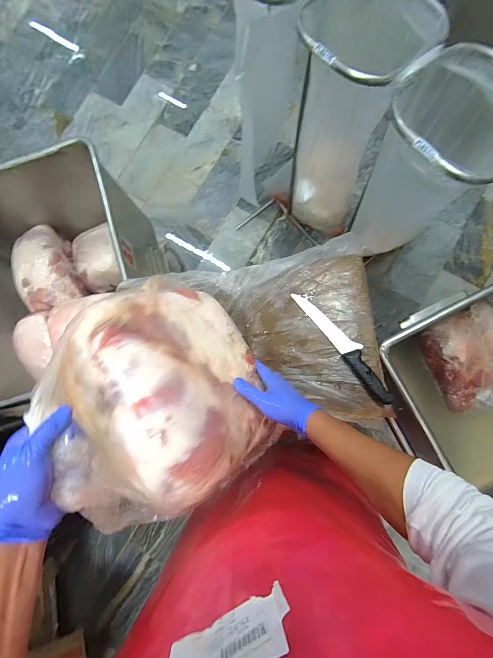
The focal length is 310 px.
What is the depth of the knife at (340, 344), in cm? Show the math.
Edges: (301, 295), (390, 405)
Physical size parallel to the image plane ≈ 31.3 cm
Size in pixels = √((390 - 301)² + (405 - 295)²) = 141 px
Distance = focal length × physical size / size in pixels = 310 × 31.3 / 141 = 68.8 cm
